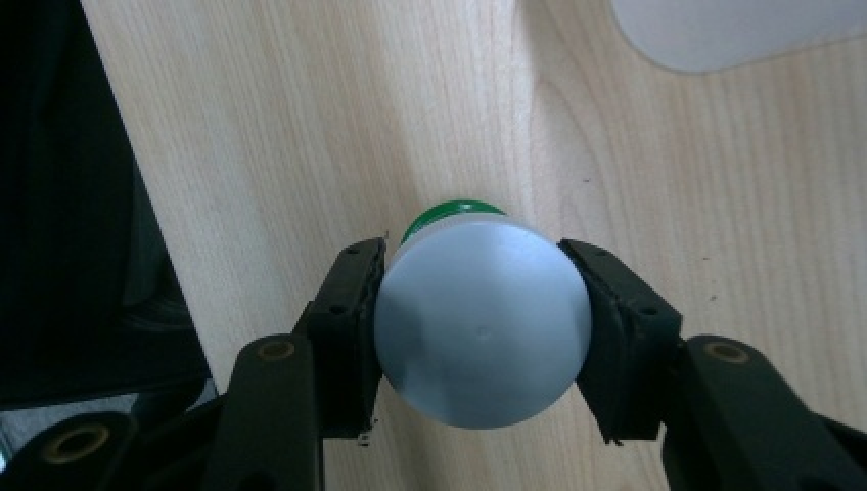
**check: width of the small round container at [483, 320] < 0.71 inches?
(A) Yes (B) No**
(B)

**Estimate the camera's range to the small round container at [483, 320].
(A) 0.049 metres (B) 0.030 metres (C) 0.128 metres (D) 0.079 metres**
(D)

